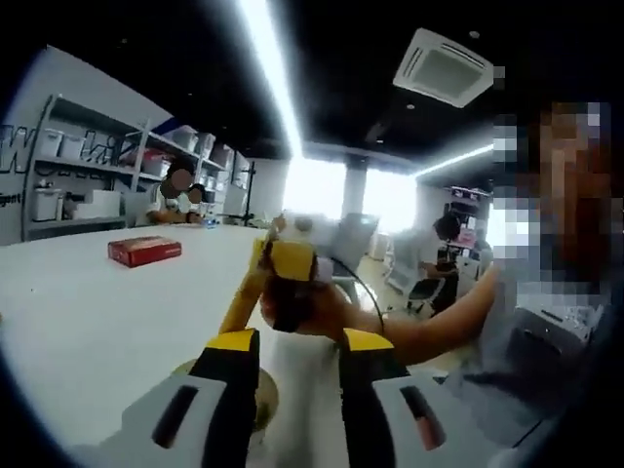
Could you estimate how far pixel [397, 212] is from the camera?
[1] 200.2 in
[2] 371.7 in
1
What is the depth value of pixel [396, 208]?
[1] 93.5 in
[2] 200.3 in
2
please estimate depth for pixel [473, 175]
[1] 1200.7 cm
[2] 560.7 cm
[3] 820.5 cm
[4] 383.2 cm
4
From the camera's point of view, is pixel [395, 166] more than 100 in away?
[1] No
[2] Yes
2
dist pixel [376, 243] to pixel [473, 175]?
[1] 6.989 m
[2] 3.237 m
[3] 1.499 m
2
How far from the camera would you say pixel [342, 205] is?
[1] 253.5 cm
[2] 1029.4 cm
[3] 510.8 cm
3
